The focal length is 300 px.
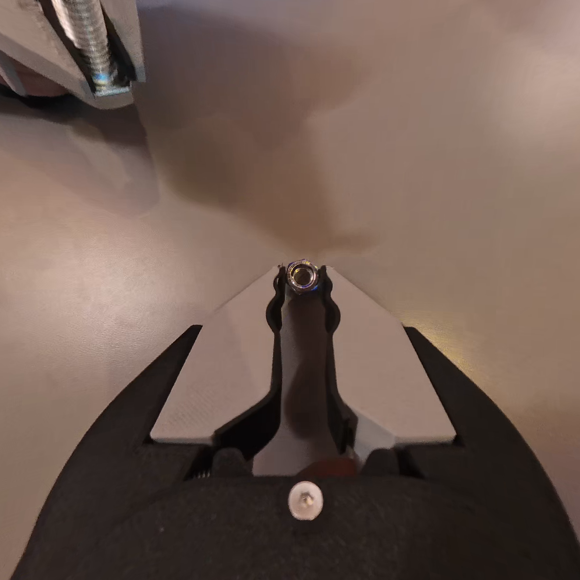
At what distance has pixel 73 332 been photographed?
0.161m

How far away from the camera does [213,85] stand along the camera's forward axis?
0.189 metres

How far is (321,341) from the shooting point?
0.153 m

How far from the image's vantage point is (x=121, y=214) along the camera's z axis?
174 mm

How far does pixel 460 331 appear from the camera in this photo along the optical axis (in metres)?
0.150

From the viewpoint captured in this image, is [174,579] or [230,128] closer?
[174,579]

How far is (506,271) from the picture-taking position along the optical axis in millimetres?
155

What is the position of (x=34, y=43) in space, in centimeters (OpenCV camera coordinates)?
(-6.1, -5.9, 7.7)

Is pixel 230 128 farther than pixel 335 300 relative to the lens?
Yes

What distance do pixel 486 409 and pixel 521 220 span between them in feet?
0.469

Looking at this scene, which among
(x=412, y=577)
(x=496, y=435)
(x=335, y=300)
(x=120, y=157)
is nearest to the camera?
(x=412, y=577)

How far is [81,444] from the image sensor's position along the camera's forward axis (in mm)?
63

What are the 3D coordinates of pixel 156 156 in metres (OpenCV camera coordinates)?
(-0.077, -0.078, 0.180)

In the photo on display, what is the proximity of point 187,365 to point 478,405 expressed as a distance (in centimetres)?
7.4

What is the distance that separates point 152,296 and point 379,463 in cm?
14.3

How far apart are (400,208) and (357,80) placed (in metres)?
0.087

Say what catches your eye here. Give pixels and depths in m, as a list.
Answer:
- grey table [448, 173]: 0.169 m
- threaded bolt [81, 20]: 0.074 m

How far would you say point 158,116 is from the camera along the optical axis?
0.610 ft
